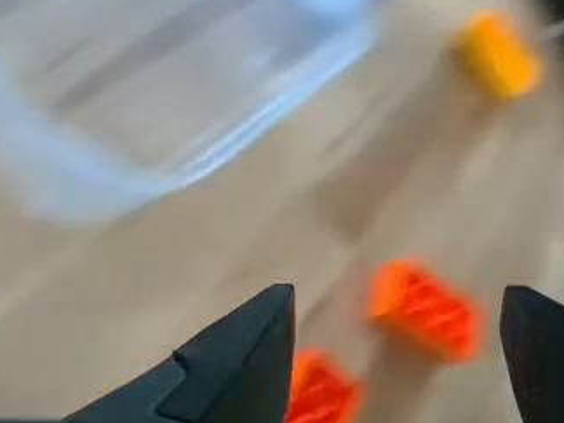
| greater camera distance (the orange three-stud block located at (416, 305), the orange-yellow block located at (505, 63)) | the orange-yellow block |
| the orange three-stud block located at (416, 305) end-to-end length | 7 centimetres |
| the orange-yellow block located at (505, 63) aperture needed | 4 centimetres |
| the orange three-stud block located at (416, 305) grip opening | 3 centimetres |
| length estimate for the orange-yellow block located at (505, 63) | 7 centimetres |
